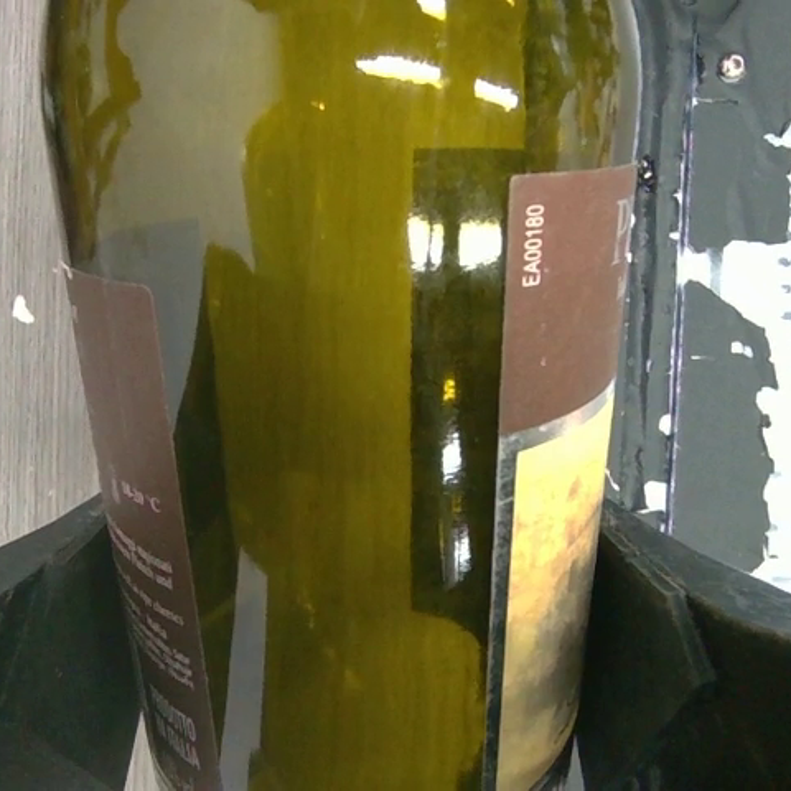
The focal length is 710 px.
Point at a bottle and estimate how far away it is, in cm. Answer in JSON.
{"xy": [345, 292], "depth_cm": 6.7}
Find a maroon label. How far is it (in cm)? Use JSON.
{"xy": [112, 305], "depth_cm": 7.6}
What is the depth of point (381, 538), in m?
0.076
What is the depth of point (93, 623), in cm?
10.2
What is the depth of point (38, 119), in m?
0.266
